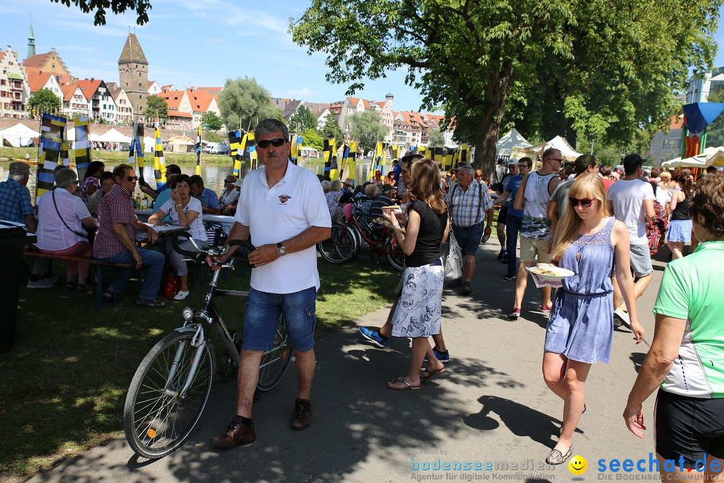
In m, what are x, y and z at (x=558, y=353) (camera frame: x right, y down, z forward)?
(1.23, 0.70, 3.44)

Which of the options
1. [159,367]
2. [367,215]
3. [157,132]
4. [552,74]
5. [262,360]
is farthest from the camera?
[552,74]

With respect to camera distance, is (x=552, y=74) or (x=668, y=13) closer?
(x=668, y=13)

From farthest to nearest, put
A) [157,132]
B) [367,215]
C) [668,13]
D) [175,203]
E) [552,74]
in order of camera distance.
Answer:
1. [552,74]
2. [668,13]
3. [157,132]
4. [367,215]
5. [175,203]

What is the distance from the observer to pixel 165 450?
10.8ft

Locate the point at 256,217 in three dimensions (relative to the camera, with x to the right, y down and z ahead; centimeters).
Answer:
(-66, -15, 342)

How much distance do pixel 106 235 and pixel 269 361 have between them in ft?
9.90

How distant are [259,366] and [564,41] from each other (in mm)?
15093

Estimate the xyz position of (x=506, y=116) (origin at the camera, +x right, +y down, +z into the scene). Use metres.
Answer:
(8.17, -7.07, 30.92)

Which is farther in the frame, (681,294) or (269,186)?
(269,186)

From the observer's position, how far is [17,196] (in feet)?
22.2

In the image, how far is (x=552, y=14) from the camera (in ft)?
47.4

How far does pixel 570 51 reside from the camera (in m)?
16.3

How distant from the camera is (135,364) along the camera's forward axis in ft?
15.2

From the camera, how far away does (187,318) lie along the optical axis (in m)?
3.33

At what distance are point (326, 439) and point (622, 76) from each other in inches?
1272

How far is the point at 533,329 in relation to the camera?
6336 millimetres

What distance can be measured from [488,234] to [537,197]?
660 cm

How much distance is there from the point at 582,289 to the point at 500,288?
500cm

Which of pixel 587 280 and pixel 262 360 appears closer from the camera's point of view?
pixel 587 280

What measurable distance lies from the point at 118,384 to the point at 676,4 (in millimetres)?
26339

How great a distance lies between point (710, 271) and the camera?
2.11 metres

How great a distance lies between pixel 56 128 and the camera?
10555mm
